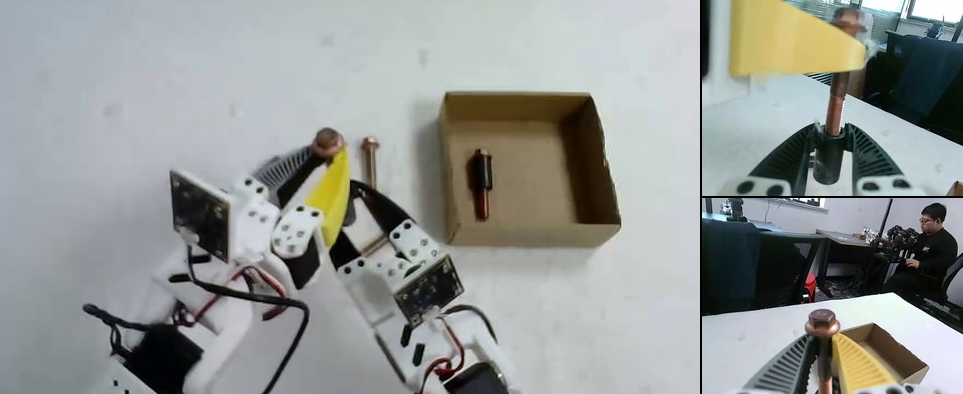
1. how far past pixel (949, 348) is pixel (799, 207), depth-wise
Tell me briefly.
Around 67.1 in deeper.
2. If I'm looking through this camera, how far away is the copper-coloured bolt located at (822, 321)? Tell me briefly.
Roughly 4.3 in from the viewpoint.
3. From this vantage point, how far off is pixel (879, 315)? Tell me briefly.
I'd say 26.8 in.
